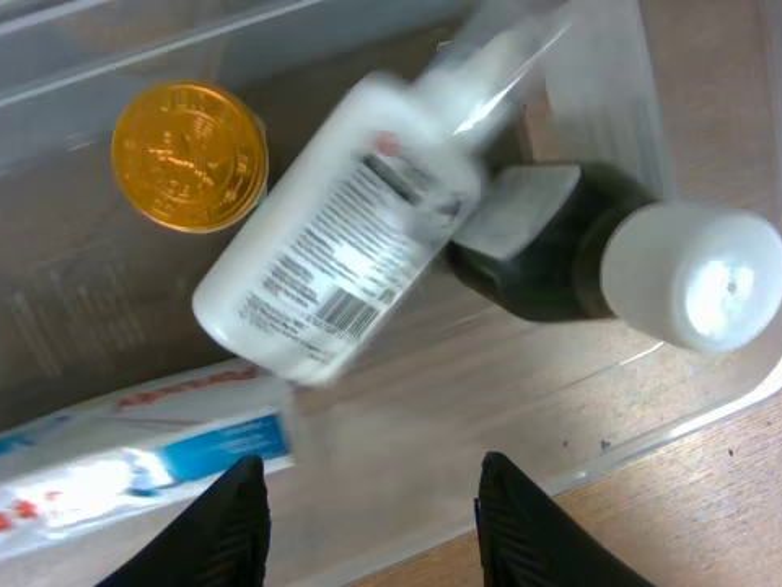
object width the gold embossed cap at column 189, row 152 - 40 mm
the gold embossed cap at column 189, row 152–the container at column 23, row 284 distance - 97 mm
required jaw opening for the white bottle at column 373, row 196 - 53 mm
viewer distance to the container at column 23, row 284 - 188 mm
farther of the gold embossed cap at column 189, row 152 and the white bottle at column 373, row 196 - The white bottle
